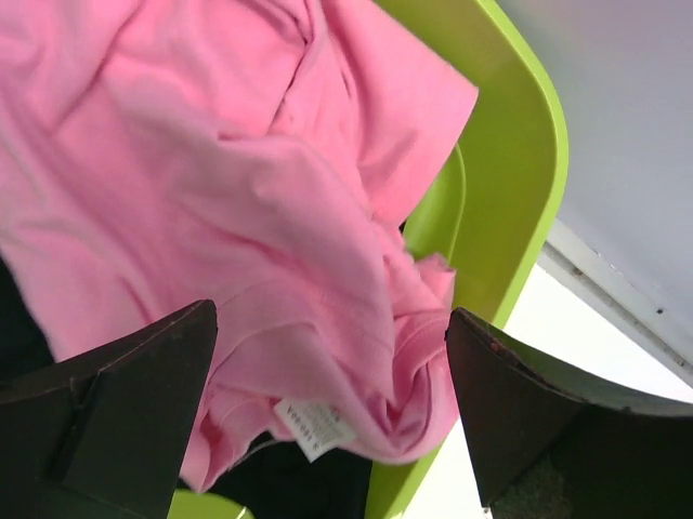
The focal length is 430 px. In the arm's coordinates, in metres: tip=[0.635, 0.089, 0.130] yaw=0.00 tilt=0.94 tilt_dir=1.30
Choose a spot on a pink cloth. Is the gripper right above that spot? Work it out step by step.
Pink cloth: pixel (234, 151)
Spot straight below the gripper: (313, 307)
Gap right in the image ≈ -0.032 m
Gap up in the image ≈ 0.058 m
Image right, in the arm's axes = (cos(yaw), sin(yaw)) = (cos(0.00), sin(0.00)) = (1.000, 0.000)
Image up, in the arm's axes = (-sin(yaw), cos(yaw)) = (0.000, 1.000)
Move = gap right × image right + gap up × image up = -0.032 × (1.000, 0.000) + 0.058 × (0.000, 1.000) = (-0.032, 0.058) m
Goal = tip + move = (0.635, 0.089) + (-0.032, 0.058) = (0.603, 0.147) m
Length of the move = √((-0.032)² + 0.058²) = 0.066 m
Lined up (within 0.02 m)? 0.066 ≥ 0.02, so no
